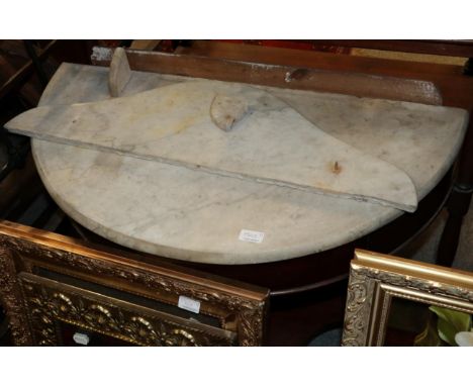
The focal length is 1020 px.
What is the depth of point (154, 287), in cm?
203.8
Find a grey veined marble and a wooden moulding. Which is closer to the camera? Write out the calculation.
Grey veined marble: pixel (239, 203), depth ≈ 216.8 cm
Wooden moulding: pixel (279, 77), depth ≈ 243.9 cm
Compare the depths: 216.8 < 243.9
Answer: grey veined marble
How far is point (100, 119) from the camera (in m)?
2.381
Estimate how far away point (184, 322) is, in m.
2.069
